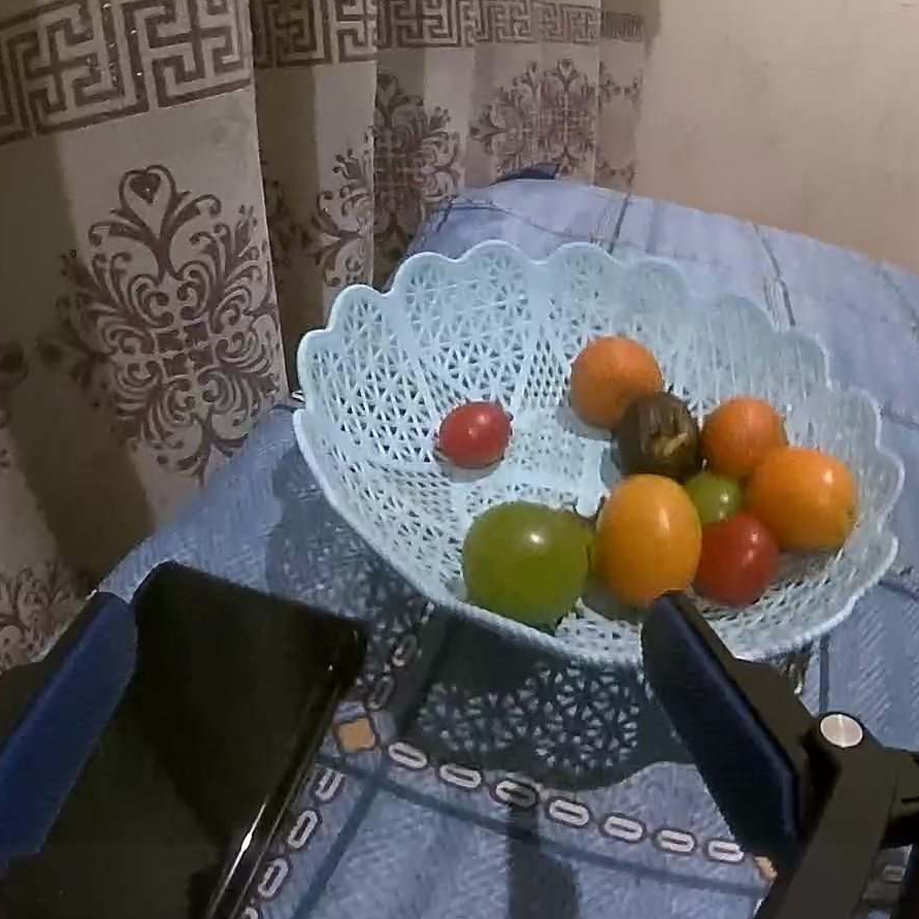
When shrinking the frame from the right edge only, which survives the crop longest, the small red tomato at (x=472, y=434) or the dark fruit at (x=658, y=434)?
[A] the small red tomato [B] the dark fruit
[A] the small red tomato
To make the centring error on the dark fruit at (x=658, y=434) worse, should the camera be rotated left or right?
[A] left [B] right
[A] left
